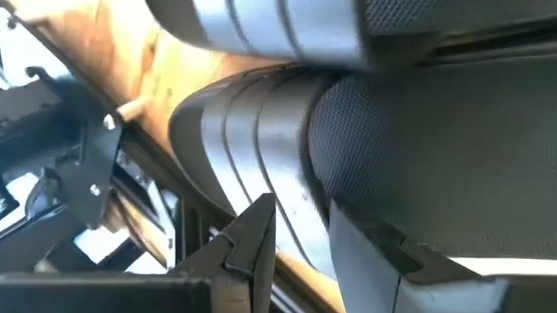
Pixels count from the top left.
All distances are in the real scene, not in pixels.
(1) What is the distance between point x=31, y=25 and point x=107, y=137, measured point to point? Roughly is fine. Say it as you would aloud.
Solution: ninety-four millimetres
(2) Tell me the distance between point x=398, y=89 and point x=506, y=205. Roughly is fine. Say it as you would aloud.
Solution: forty-five millimetres
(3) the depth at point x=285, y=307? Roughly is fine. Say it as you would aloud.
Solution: two hundred eighty-seven millimetres
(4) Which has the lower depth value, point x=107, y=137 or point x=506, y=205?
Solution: point x=506, y=205
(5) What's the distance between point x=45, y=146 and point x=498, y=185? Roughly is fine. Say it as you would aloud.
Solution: two hundred sixty-eight millimetres
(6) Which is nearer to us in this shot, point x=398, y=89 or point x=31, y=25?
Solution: point x=398, y=89
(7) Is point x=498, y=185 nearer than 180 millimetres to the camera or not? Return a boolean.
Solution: true
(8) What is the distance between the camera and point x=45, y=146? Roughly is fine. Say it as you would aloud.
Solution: two hundred twenty-nine millimetres
